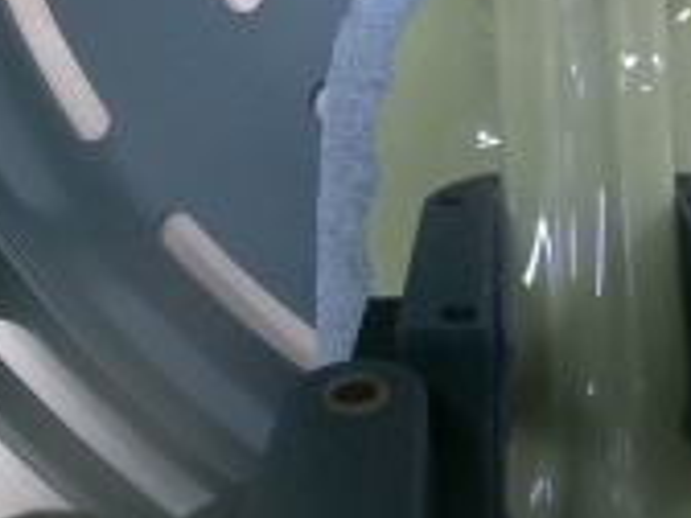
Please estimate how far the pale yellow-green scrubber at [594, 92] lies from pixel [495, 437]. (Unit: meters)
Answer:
0.039 m
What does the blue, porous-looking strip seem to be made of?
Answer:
It seems to be made of sponge or foam.
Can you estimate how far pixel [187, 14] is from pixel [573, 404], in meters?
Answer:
0.126 m
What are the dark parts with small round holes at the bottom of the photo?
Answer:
The gripper's fingers
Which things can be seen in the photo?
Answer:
A dark gripper, a shiny yellow-green item with a blue porous edge, and a grey surface with rounded slots are in view.
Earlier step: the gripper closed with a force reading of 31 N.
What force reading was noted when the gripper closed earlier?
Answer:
31 N
